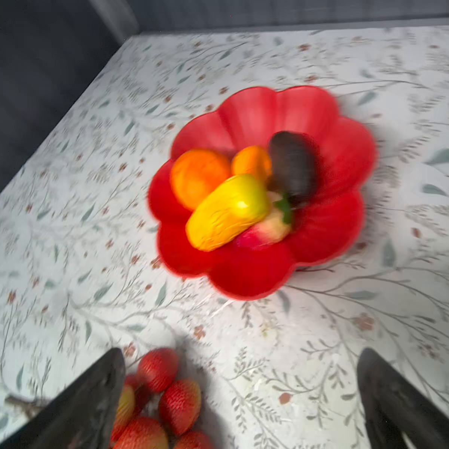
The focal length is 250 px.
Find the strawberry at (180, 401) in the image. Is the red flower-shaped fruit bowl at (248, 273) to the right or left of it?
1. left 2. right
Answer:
2. right
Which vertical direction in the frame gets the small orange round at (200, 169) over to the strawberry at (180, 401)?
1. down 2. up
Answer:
1. down
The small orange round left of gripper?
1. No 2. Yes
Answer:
2. Yes
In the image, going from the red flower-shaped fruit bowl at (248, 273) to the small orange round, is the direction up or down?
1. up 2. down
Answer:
1. up
